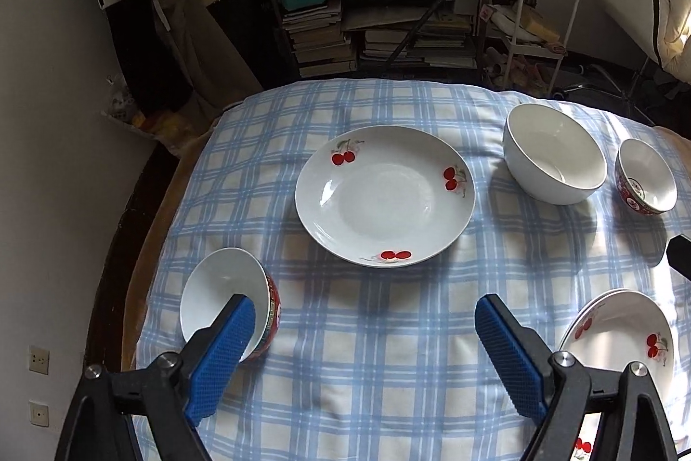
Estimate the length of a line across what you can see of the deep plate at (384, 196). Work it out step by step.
Actual size ≈ 18.7 cm
Edge pixels: (295, 196), (475, 196)
Size in the image = 475 - 295 = 180 px
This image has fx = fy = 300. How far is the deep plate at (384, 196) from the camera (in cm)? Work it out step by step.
Depth = focal length * actual size / size in the image = 300 * 18.7 / 180 = 31.2 cm
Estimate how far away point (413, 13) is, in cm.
81.2
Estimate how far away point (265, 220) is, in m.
0.33
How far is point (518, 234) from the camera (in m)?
0.28
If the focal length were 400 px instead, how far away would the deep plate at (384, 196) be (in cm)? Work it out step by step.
Depth = focal length * actual size / size in the image = 400 * 18.7 / 180 = 41.6 cm
